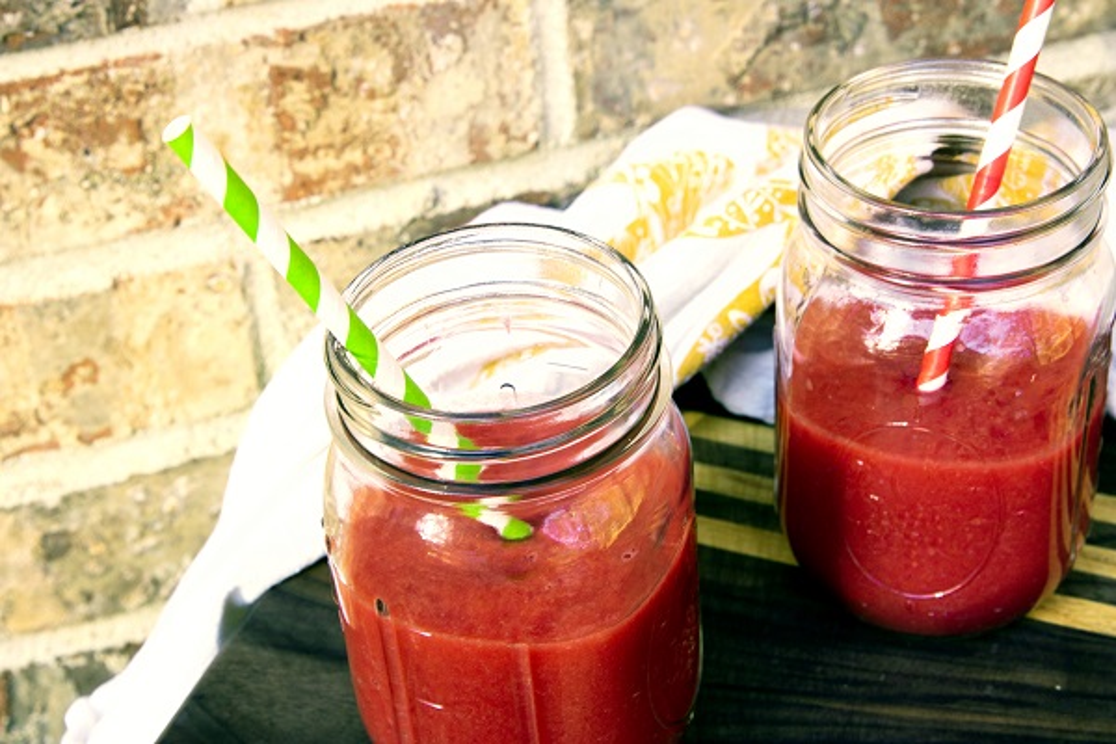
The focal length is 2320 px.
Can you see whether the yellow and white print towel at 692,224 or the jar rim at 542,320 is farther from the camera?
The yellow and white print towel is deeper.
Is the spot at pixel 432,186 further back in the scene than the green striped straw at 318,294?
Yes
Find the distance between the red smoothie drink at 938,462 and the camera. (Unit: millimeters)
521mm from the camera.
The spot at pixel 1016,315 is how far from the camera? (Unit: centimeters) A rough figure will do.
52cm.
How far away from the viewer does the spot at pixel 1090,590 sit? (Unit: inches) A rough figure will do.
Roughly 22in from the viewpoint.
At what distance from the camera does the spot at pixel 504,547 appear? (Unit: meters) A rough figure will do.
That's 0.47m.
